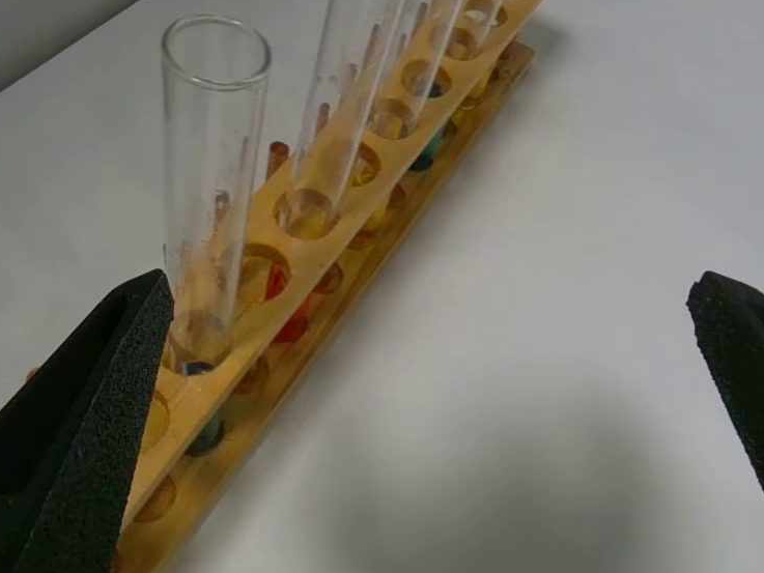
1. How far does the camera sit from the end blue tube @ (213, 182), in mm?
134 millimeters
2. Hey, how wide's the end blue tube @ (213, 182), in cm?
1.8 centimeters
